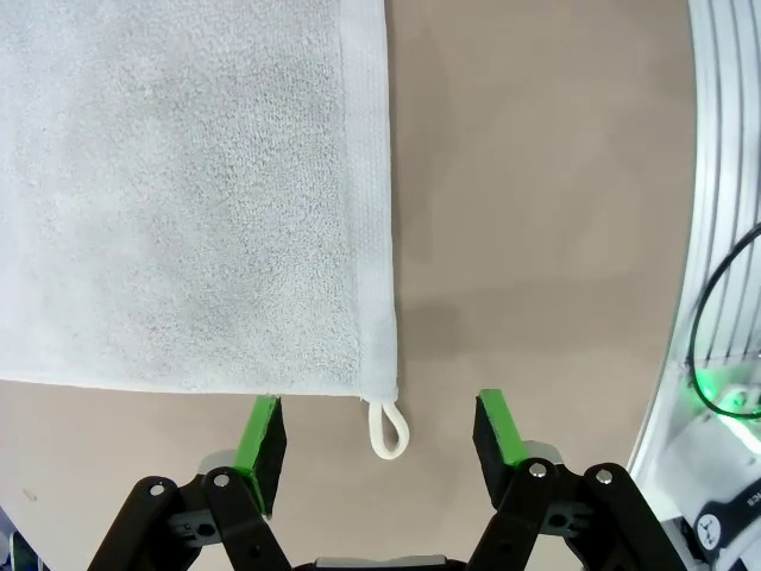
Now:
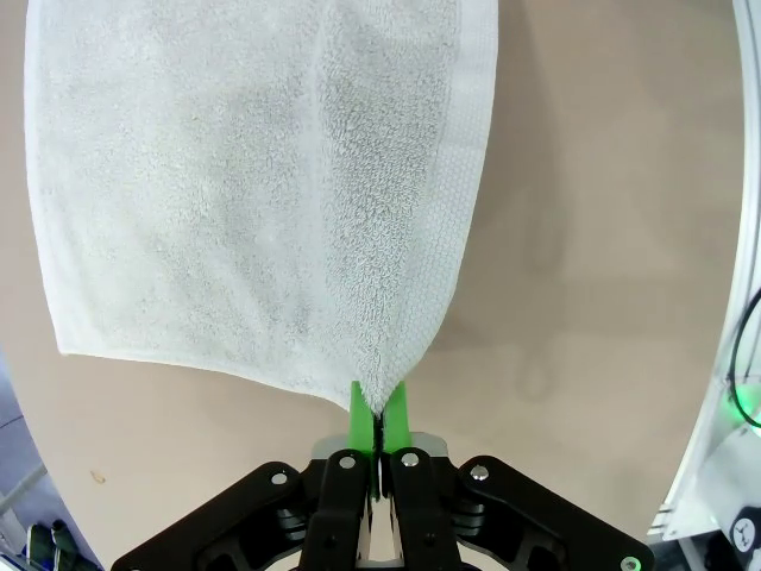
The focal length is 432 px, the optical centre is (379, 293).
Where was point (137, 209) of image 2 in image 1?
[7, 230]
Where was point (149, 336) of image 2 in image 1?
[37, 358]
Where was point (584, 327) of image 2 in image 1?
[487, 334]
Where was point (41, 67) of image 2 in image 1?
out of view
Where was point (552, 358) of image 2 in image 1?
[450, 371]
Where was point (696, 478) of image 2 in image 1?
[656, 466]
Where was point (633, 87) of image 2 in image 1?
[536, 33]
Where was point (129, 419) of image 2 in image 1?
[40, 440]
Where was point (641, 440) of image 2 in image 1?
[573, 454]
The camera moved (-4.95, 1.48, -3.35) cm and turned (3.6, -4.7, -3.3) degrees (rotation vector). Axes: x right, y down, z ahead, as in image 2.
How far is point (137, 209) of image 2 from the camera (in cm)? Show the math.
Same point in image 1: (7, 230)
Lens distortion: too large to triangulate
Depth by eye ≈ 23.5 cm
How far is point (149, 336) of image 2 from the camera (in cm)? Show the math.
Same point in image 1: (37, 358)
Lens distortion: too large to triangulate
Depth by eye ≈ 26.3 cm
